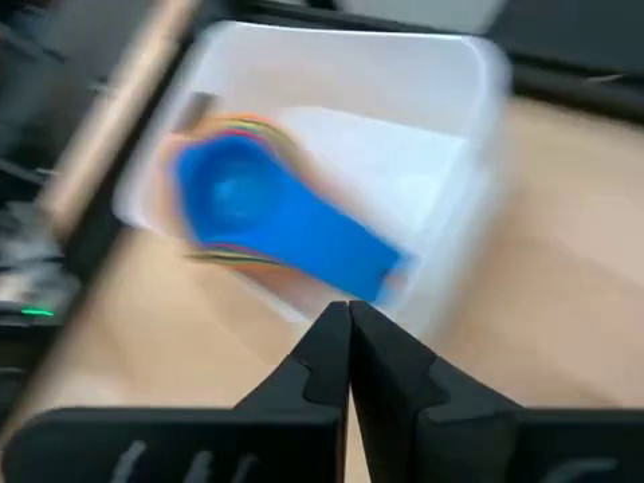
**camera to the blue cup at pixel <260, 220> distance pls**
208 millimetres

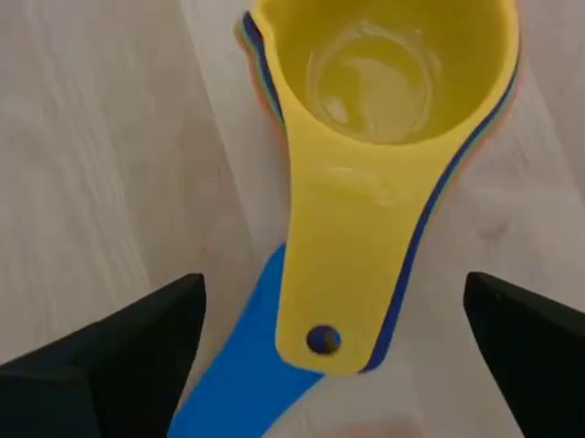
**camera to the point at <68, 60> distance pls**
181 millimetres

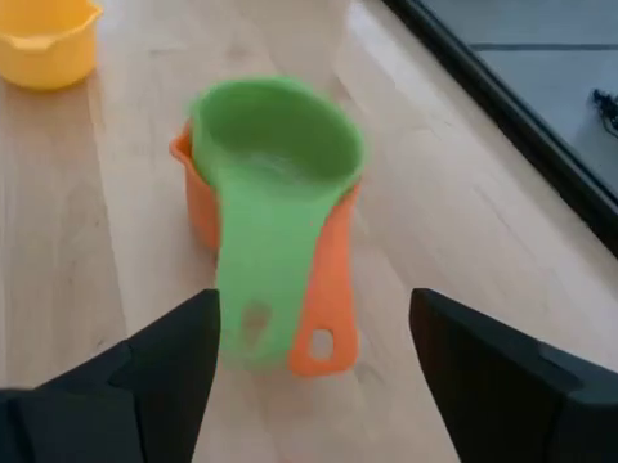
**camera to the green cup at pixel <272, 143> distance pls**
221 millimetres

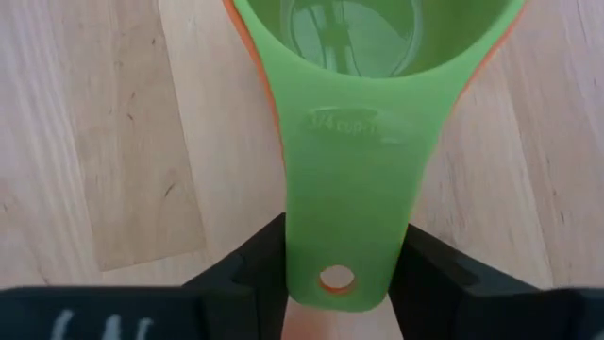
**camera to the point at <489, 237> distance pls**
128 millimetres

